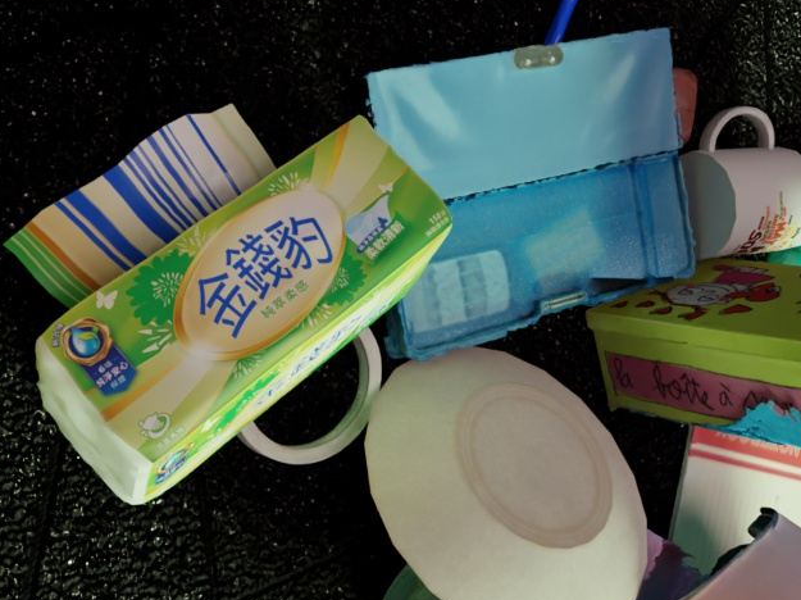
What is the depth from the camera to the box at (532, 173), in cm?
73.8
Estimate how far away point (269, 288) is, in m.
0.52
